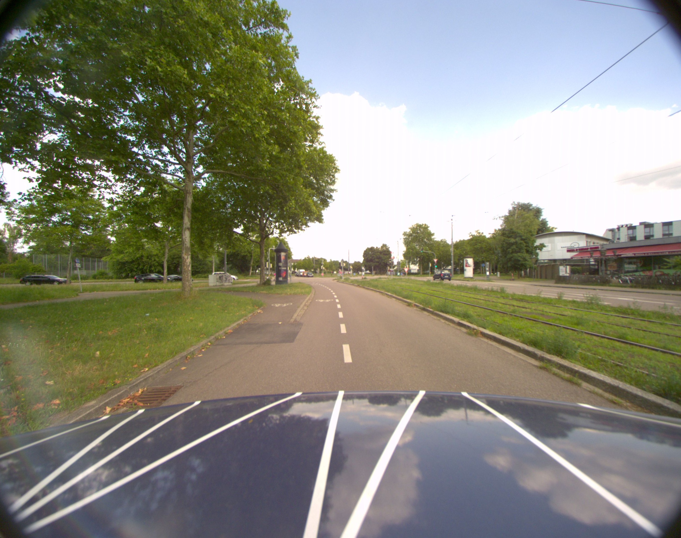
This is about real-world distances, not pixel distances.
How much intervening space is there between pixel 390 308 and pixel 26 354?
9662 mm

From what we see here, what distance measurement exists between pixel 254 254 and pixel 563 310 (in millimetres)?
58543

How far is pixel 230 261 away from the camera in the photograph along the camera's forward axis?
6455cm

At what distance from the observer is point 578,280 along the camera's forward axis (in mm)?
24118

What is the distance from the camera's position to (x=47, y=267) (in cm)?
5861

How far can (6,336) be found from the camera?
556cm

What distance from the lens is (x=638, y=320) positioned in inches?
295

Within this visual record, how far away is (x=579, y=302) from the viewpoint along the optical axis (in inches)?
473

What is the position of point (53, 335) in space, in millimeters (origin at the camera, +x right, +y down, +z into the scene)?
(-6710, 1478, 5571)

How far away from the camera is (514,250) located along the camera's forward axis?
34770mm

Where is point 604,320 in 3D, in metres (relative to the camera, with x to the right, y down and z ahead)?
(8.32, 1.55, 7.56)

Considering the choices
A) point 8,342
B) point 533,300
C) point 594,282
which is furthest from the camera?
point 594,282

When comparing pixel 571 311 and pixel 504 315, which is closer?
pixel 504 315

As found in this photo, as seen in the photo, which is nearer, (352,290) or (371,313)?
(371,313)

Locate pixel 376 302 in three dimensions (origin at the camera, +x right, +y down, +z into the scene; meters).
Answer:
(1.73, 1.55, 11.96)

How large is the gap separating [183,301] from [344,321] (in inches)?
299

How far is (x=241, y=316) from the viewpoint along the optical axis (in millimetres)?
8166

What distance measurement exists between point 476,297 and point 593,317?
20.5ft

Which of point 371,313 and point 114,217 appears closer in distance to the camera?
point 371,313

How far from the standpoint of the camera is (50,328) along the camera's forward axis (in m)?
5.85

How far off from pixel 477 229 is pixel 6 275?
110099mm

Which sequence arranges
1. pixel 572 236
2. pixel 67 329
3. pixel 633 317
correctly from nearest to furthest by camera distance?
pixel 67 329 → pixel 633 317 → pixel 572 236

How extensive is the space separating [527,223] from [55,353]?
47325 mm
